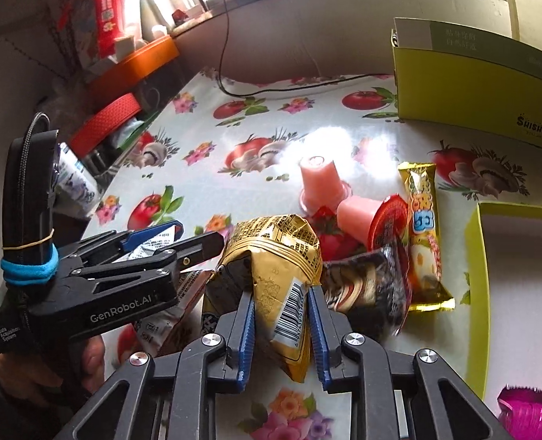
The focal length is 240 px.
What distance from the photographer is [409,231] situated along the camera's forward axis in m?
0.146

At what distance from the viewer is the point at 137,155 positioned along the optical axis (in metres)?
0.379

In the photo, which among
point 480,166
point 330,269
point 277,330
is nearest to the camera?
point 277,330

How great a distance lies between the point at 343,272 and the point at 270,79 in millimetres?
573

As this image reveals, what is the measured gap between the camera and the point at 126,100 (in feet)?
1.445

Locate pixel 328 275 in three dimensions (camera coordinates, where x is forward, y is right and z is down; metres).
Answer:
(0.151, 0.037, 0.036)

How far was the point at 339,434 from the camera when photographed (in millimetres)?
96

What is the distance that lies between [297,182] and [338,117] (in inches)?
5.12

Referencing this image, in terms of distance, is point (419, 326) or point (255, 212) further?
point (255, 212)

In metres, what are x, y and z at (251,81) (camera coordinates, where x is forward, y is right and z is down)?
(0.570, -0.056, -0.370)

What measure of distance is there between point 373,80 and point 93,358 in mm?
506

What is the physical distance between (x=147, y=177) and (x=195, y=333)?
290 mm

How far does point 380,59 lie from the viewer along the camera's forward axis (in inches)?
16.17

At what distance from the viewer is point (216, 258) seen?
20.9cm

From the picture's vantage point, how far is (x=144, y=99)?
0.517m

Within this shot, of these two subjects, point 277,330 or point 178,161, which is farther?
point 178,161

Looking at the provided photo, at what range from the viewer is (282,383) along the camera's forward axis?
0.422 feet

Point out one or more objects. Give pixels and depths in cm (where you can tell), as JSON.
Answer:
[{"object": "yellow stick snack", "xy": [422, 214], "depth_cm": 14.5}, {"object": "crumpled yellow snack bag", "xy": [278, 254], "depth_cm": 10.8}, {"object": "dark packet", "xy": [365, 281], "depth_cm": 13.0}, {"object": "tall yellow-green box", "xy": [479, 92]}, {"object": "black cable", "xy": [282, 90]}, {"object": "open yellow-green box tray", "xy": [538, 277]}]
